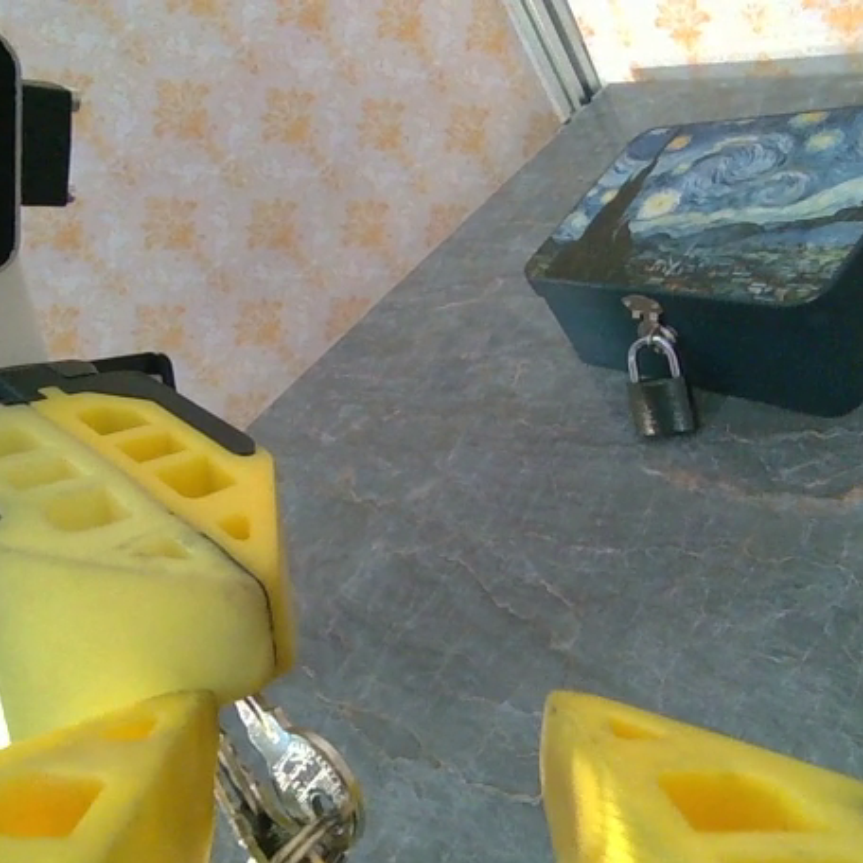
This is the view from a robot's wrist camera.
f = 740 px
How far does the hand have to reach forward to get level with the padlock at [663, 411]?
That'd be 0.276m.
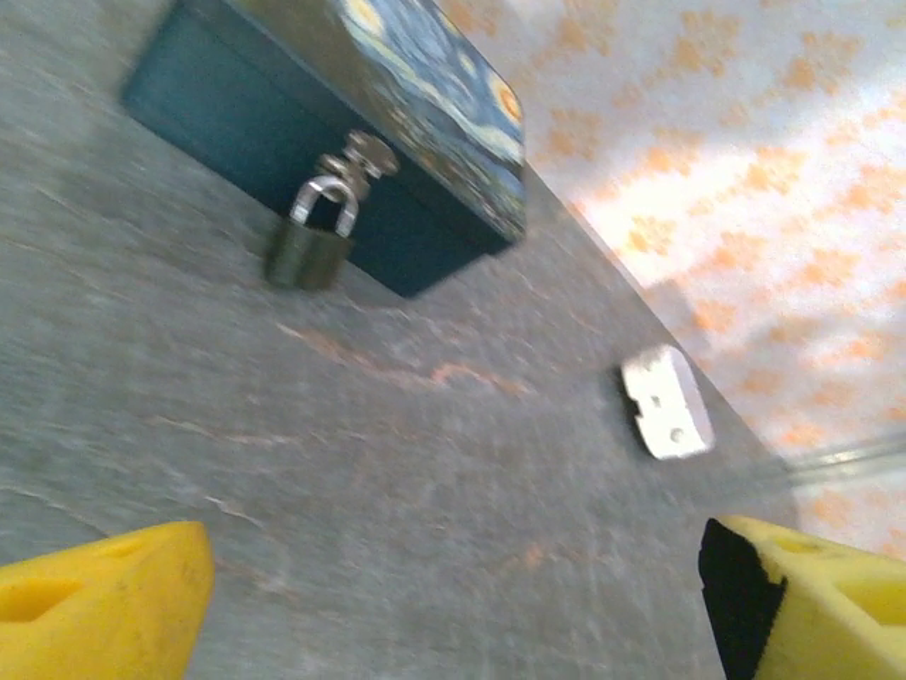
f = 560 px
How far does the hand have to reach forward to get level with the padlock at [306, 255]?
That'd be 0.161m.
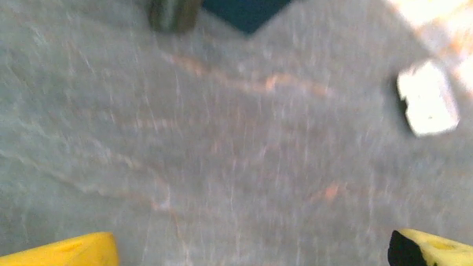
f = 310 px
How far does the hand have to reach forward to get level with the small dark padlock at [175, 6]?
That'd be 0.153m.
